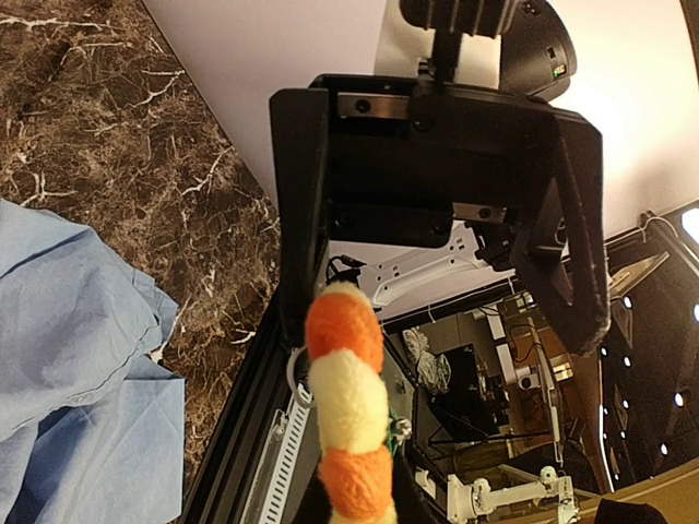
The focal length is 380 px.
point x=517, y=222–point x=378, y=156 distance (meters) = 0.07
estimated 3D distance, point x=521, y=58 to point x=48, y=373 (meters) = 0.33
measured depth of point x=433, y=123 (meters) = 0.13
dist point x=500, y=424 to point x=105, y=207 (meters) = 4.26
